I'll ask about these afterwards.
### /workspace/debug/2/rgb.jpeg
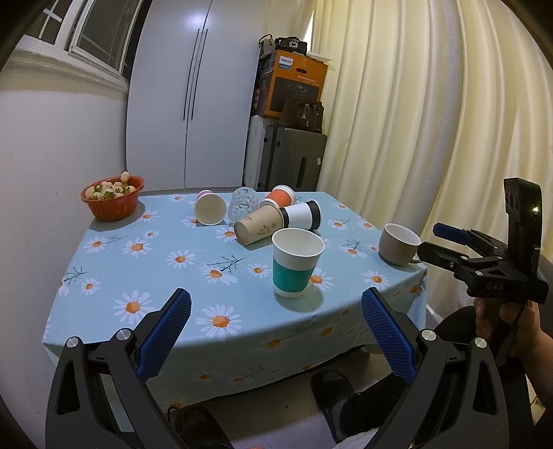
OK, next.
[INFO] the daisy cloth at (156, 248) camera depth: 367 millimetres
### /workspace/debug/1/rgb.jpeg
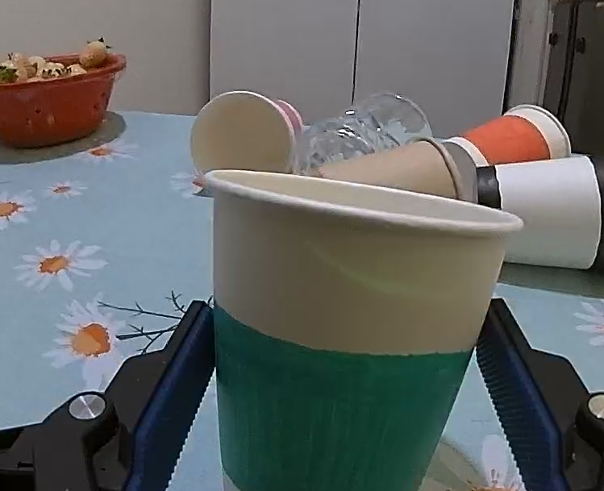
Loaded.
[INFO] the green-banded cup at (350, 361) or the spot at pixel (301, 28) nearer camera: the green-banded cup at (350, 361)
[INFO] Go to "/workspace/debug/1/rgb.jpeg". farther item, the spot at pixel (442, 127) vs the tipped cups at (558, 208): the spot at pixel (442, 127)
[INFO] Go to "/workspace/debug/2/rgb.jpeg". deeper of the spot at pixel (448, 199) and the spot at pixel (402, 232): the spot at pixel (448, 199)
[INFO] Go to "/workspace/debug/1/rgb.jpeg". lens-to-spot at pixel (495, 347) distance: 103 millimetres
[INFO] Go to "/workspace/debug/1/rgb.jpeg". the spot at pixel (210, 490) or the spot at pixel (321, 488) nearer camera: the spot at pixel (321, 488)
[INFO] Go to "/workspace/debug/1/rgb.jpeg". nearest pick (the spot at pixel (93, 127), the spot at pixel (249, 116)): the spot at pixel (249, 116)
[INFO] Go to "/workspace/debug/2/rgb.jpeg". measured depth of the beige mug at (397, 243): 411 millimetres
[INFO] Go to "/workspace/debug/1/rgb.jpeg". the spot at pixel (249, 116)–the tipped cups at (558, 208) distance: 205 millimetres
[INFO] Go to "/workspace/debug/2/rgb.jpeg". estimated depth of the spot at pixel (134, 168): 1370 millimetres
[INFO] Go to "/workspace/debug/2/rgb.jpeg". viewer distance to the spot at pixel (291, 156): 1353 millimetres
